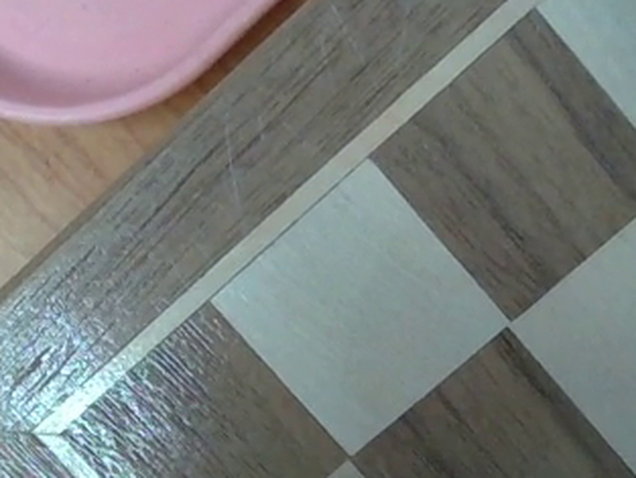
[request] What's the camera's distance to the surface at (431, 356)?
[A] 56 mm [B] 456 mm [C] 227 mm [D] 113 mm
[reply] [D]
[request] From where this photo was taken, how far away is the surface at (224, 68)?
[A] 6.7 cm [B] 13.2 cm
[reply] [B]
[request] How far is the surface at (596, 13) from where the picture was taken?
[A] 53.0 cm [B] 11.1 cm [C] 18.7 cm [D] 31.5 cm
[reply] [B]
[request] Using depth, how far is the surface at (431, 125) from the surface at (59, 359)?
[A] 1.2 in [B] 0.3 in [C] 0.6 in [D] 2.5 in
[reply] [D]
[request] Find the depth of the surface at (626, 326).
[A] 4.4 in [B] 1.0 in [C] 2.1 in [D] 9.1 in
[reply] [A]
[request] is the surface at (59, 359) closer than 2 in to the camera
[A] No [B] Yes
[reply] [A]
